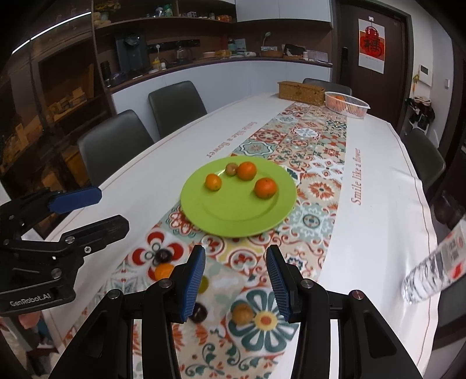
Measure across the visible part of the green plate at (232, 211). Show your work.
Physical span ≈ 21.5 cm
Edge pixels: (180, 196), (296, 196)
Span in the image = 296 − 180 = 116 px
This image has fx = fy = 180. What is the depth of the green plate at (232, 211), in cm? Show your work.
Depth = focal length × physical span ÷ span in the image = 180 × 21.5 ÷ 116 = 33.4 cm
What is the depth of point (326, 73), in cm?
127.4
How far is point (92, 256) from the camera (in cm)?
26.4
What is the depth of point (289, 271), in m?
0.090
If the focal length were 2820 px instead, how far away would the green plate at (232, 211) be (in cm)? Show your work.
Depth = focal length × physical span ÷ span in the image = 2820 × 21.5 ÷ 116 = 522.7 cm
